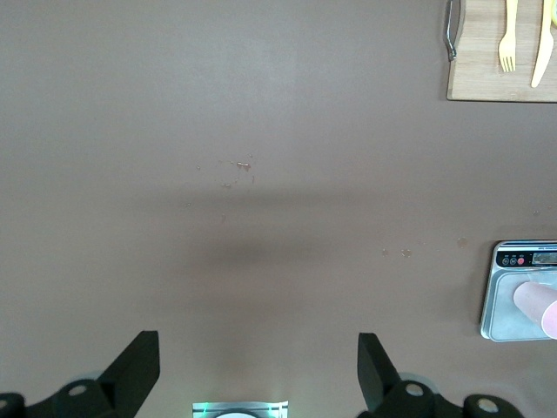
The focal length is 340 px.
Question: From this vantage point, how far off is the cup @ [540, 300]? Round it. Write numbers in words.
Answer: Fifty-six centimetres

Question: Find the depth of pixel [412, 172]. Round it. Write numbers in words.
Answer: Fifty-eight centimetres

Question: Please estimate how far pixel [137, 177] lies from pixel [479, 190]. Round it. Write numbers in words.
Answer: Sixty centimetres

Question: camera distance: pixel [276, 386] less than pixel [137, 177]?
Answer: No

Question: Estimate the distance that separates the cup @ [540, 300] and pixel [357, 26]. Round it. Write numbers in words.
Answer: Fifty-four centimetres

